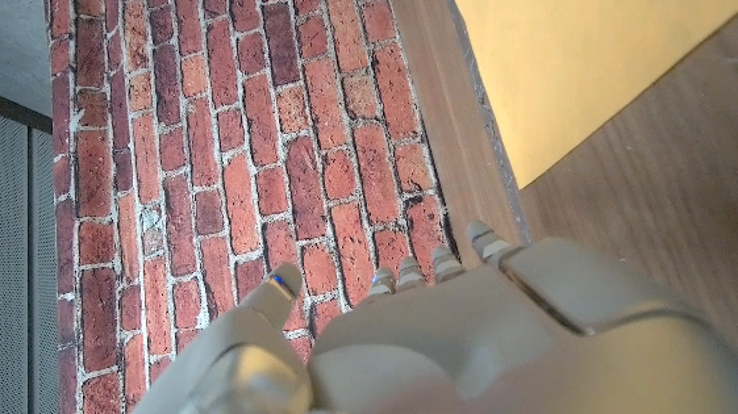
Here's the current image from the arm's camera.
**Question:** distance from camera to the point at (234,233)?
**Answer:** 55.5 cm

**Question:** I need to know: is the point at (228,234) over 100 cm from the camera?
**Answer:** no

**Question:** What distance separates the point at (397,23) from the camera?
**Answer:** 56.5 cm

